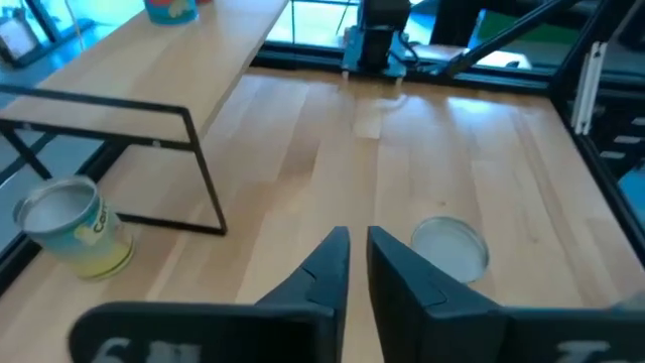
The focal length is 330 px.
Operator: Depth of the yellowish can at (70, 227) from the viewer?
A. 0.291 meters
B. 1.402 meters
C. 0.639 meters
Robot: A
